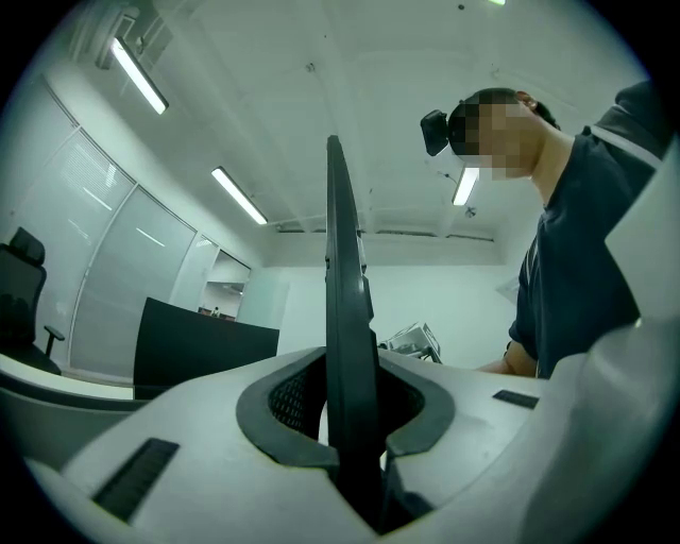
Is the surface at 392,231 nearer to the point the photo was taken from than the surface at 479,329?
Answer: no
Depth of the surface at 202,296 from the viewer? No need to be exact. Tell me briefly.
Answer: Approximately 2.4 metres.
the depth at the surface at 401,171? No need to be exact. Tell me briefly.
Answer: Approximately 2.2 metres.
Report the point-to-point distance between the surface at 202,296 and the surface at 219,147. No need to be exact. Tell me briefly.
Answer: About 2.6 metres apart.
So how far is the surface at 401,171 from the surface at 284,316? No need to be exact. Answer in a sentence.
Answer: They're about 3.2 metres apart.
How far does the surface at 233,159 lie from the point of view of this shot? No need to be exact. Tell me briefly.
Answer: 2.1 metres.
